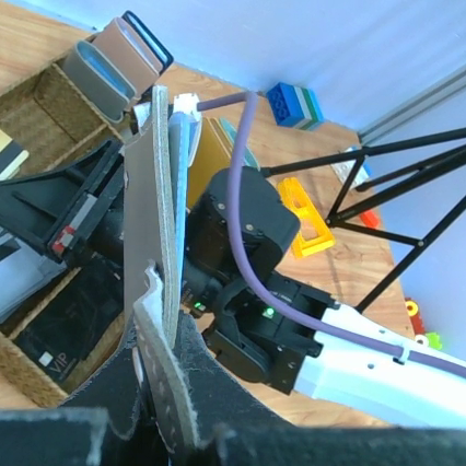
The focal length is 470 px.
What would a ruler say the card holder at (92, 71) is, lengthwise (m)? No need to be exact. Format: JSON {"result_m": 0.08}
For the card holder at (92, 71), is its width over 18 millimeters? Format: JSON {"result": true}
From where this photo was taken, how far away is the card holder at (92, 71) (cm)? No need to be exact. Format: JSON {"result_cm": 47}
